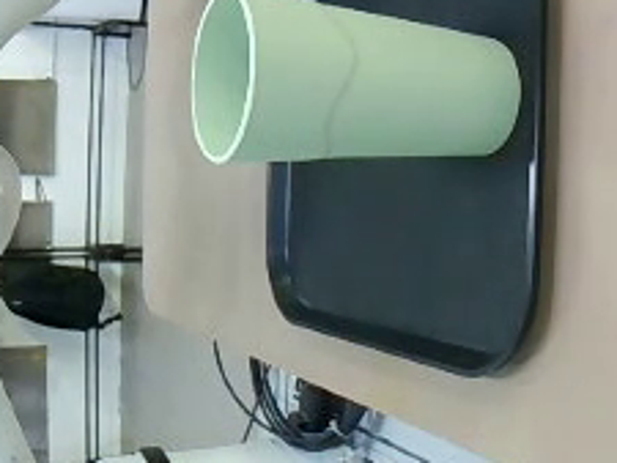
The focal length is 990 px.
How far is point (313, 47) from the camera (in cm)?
44.9
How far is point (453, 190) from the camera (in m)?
0.58
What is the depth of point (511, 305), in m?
0.53
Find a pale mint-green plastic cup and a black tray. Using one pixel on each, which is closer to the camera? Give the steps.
Pale mint-green plastic cup: at (300, 80), depth ≈ 44.8 cm
Black tray: at (398, 256), depth ≈ 63.8 cm
Compare the depths: 44.8 < 63.8
Closer: pale mint-green plastic cup
